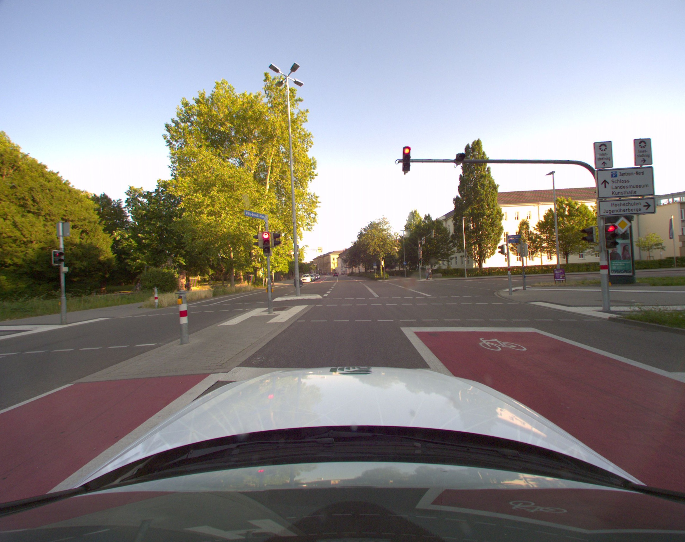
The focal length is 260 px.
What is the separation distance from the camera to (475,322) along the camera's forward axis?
7464 mm

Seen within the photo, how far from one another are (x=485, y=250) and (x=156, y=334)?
41.7 metres

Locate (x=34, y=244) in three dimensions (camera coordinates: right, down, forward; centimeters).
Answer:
(-2868, -224, 2349)

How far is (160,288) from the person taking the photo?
30624 millimetres

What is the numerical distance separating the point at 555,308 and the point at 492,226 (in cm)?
3479

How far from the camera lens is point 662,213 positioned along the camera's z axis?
47.4 meters

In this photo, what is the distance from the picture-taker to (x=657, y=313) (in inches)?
274

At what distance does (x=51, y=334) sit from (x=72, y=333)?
812mm

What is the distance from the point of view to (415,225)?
46940 mm

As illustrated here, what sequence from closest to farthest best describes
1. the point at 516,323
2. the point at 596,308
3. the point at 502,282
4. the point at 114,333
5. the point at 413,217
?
the point at 516,323 < the point at 114,333 < the point at 596,308 < the point at 502,282 < the point at 413,217

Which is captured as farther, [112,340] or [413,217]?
[413,217]

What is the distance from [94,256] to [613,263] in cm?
4651

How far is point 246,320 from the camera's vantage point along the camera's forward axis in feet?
29.4

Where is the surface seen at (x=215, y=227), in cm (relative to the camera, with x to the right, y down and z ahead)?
(-1258, -390, 2443)

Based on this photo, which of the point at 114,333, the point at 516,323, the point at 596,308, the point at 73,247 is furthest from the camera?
the point at 73,247

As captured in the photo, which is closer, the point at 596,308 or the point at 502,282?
the point at 596,308

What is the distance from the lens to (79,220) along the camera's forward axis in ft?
90.5

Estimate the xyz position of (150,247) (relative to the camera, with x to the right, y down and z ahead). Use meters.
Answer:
(-31.39, -3.45, 40.90)

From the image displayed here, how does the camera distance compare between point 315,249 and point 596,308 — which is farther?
point 315,249

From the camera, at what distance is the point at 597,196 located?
8834 millimetres

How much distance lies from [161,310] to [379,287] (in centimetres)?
1684

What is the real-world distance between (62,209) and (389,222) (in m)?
40.4

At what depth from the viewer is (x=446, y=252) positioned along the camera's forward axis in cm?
4508
